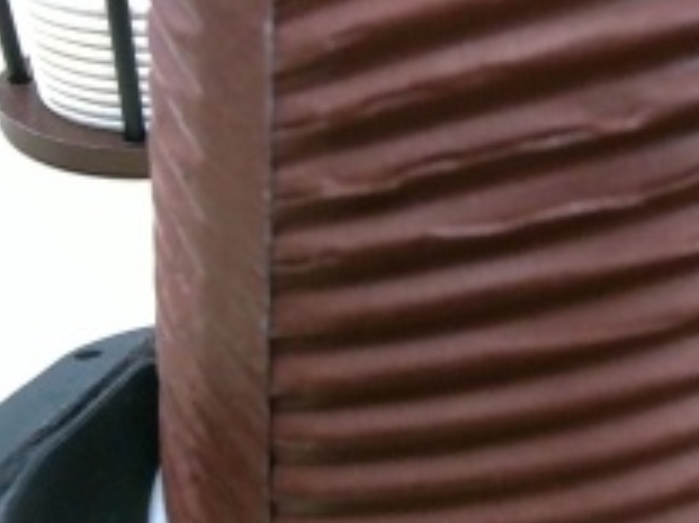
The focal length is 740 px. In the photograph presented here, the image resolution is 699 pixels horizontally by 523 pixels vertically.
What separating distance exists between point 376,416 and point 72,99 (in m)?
0.25

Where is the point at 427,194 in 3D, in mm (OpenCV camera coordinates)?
(5, -4, 44)

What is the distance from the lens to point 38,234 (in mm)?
247

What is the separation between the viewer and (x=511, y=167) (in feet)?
0.14

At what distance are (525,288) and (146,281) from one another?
19.8 centimetres

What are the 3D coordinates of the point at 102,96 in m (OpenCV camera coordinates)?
(-0.082, -0.056, 0.269)

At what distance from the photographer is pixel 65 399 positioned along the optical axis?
0.08m

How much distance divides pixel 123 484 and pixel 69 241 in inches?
7.06

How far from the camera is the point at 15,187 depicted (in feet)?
0.88

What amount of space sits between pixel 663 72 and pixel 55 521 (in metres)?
0.06

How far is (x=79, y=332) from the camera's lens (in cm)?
21.1

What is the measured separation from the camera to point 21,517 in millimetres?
67

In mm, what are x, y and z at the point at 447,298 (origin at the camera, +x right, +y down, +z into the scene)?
(6, 2, 45)

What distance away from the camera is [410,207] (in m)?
0.04

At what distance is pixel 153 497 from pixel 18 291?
0.16 m

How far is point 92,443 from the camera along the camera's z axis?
7.4 centimetres

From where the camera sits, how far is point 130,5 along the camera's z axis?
24.9cm
